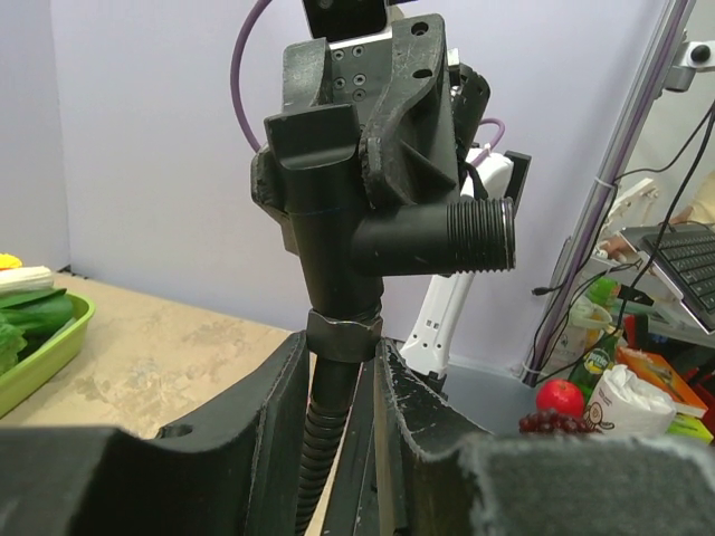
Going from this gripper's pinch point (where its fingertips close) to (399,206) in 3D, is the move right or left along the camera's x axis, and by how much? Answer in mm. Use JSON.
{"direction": "right", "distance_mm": 18}

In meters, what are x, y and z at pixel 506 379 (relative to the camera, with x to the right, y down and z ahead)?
(0.288, 0.218, 0.879)

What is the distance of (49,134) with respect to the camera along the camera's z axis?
84.6 cm

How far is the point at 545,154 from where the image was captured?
0.747m

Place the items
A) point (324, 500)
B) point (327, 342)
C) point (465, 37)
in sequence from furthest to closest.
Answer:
point (465, 37) → point (324, 500) → point (327, 342)

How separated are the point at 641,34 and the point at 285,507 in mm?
831

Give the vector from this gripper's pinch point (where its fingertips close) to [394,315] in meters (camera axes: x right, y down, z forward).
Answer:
(0.072, 0.068, 0.767)

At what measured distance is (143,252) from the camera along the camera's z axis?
0.948 meters

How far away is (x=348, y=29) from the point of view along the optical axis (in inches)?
8.68

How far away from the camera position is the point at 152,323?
823 millimetres

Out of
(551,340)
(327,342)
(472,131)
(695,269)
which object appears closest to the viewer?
(327,342)

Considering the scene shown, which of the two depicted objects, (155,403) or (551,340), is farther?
(551,340)

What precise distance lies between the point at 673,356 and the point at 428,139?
1.485 metres

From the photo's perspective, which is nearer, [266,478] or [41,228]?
[266,478]

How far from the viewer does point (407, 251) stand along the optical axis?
116 millimetres

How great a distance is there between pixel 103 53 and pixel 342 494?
34.19 inches

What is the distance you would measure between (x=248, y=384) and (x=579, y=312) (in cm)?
88.4

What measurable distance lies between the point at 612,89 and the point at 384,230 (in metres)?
0.755

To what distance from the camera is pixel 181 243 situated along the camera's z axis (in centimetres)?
92.6

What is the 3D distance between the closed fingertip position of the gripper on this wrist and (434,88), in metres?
0.101

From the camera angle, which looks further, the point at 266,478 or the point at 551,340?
the point at 551,340

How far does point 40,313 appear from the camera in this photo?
63.1 cm

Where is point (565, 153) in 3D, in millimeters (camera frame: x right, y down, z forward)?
(345, -202, 741)

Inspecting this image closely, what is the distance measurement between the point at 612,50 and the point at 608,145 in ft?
0.476

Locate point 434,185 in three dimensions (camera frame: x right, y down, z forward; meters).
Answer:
(0.027, -0.033, 0.168)

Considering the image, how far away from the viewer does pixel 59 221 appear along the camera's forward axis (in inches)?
36.38

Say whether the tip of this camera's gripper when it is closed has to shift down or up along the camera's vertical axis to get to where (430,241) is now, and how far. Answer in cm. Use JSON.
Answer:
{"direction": "up", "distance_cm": 3.2}
